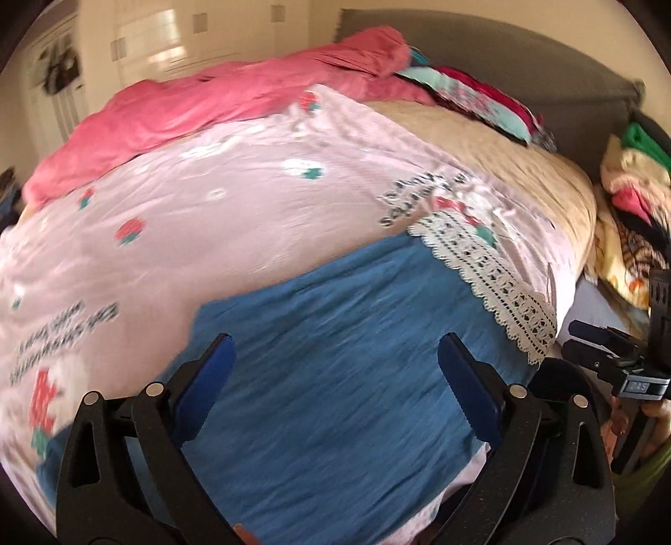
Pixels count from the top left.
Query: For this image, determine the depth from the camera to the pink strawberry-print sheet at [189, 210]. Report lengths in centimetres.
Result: 32.8
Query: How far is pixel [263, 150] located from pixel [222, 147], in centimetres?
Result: 10.4
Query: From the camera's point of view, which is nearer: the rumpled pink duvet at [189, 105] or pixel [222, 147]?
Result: pixel [222, 147]
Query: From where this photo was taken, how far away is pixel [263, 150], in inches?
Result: 17.6
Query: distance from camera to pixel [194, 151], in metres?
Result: 0.465
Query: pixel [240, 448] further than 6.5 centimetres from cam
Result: yes
